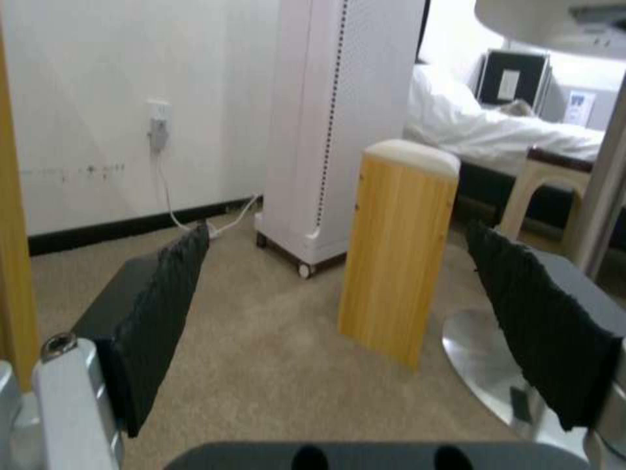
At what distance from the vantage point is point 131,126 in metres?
1.125

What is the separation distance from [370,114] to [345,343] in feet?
2.065

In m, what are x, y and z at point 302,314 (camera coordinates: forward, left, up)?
(0.958, 0.033, -0.187)

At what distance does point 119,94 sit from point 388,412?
3.681ft

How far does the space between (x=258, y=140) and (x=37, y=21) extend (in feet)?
2.750

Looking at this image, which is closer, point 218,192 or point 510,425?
point 510,425

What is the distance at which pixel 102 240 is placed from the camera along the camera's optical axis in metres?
1.133

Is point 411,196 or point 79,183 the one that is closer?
point 411,196

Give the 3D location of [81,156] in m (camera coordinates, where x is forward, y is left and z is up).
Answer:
(1.039, 0.768, 0.186)

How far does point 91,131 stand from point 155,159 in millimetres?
218

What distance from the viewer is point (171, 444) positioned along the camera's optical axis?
0.565 m

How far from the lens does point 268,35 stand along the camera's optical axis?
145.0 centimetres

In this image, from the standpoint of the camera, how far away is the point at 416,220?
77.1 cm

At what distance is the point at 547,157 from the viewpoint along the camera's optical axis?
49.81 inches

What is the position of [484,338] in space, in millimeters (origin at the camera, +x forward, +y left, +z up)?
(981, -537, -250)

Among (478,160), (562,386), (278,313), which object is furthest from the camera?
(478,160)

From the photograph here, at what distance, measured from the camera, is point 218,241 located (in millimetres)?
1253

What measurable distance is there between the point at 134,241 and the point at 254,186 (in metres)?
0.601

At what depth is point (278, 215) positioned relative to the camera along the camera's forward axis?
1.169 m

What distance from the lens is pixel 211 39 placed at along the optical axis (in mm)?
1256

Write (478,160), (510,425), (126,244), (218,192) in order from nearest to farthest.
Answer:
1. (510,425)
2. (126,244)
3. (218,192)
4. (478,160)

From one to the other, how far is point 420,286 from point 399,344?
0.137 m

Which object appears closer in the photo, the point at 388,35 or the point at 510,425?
the point at 510,425
